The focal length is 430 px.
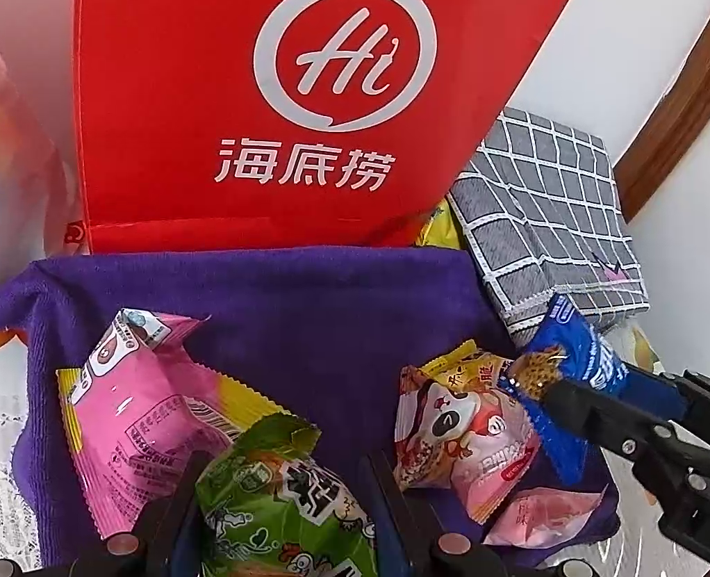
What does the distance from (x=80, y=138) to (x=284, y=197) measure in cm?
11.2

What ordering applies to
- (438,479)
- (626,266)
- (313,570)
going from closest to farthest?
(313,570) < (438,479) < (626,266)

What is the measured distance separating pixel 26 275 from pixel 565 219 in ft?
1.486

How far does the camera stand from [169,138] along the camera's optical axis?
0.554ft

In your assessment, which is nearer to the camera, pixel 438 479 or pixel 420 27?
pixel 420 27

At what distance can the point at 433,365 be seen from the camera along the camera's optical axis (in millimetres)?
267

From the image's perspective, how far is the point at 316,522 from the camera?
0.313 feet

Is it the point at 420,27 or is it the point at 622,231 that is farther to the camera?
the point at 622,231

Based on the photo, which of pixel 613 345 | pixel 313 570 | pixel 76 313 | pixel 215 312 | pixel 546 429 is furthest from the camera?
pixel 613 345

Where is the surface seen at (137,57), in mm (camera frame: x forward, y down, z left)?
(131, -92, 77)

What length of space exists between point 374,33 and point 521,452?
0.209 meters

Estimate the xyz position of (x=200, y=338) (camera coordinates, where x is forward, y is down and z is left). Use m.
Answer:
(0.221, 0.027, 0.084)

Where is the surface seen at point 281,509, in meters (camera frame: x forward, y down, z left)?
(0.093, 0.054, 0.017)

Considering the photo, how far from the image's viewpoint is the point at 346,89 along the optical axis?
7.18 inches

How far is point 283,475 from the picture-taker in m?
0.099

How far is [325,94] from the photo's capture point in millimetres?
181

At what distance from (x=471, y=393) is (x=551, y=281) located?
0.451 ft

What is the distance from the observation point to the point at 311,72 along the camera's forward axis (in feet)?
0.553

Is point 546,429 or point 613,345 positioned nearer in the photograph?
point 546,429

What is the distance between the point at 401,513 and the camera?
0.279 ft

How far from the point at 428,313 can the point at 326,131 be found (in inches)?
5.99

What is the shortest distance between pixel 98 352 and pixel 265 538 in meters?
0.092

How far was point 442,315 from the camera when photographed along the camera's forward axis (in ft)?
0.997
